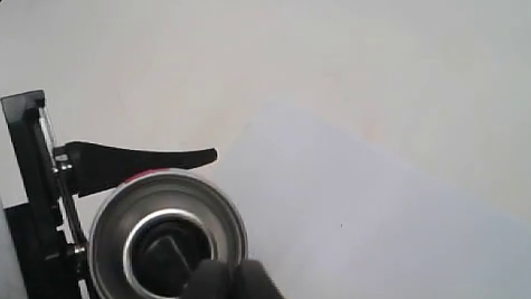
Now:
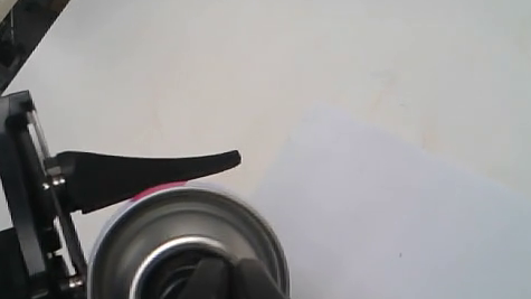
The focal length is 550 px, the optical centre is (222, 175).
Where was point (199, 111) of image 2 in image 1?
[161, 100]
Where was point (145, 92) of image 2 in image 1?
[108, 77]
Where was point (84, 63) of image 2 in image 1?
[43, 42]
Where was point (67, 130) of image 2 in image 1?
hidden
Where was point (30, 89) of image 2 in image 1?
out of view
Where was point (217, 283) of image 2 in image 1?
on the gripper
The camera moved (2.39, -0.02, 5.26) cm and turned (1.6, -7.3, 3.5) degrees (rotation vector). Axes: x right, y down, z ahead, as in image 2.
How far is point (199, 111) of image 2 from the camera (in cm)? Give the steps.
Same point in image 1: (161, 100)
Lens distortion: small
Without the rotation = (161, 100) rotated by (-1.6, 7.3, -3.5) degrees = (227, 118)
Disparity in x = 227 - 199 = 28 px
Pixels from centre = 227 - 222 = 5 px
Depth = (focal length * move right - pixels from centre * move ahead) / disparity = (550 * 2.39 - 5 * 5.26) / 28 = (1314.5 - 26.3) / 28 = 1288.2 / 28 = 46.0 cm
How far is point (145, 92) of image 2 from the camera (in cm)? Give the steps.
Same point in image 1: (108, 77)
Lens distortion: small
Without the rotation = (108, 77) rotated by (-1.6, 7.3, -3.5) degrees = (175, 99)
Disparity in x = 175 - 145 = 30 px
Pixels from centre = 175 - 222 = -47 px
Depth = (focal length * move right - pixels from centre * move ahead) / disparity = (550 * 2.39 - (-47) * 5.26) / 30 = (1314.5 - (-247.22)) / 30 = 1561.72 / 30 = 52.1 cm
